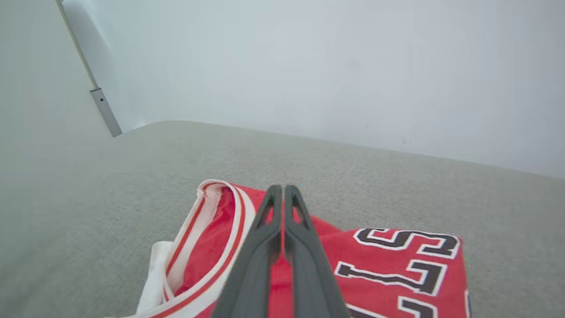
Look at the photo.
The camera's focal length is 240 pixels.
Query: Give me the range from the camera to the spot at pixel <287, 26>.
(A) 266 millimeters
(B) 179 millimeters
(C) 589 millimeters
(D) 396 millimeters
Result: C
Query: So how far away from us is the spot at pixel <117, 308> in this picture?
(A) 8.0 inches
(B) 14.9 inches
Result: A
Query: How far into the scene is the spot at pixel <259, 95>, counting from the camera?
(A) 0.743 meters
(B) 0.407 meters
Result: A
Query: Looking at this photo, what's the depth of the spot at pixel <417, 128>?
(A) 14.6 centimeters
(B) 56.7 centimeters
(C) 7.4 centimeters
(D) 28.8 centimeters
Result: B
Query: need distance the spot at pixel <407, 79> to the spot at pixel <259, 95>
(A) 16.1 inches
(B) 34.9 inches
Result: A
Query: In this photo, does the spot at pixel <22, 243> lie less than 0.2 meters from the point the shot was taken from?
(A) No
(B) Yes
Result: A
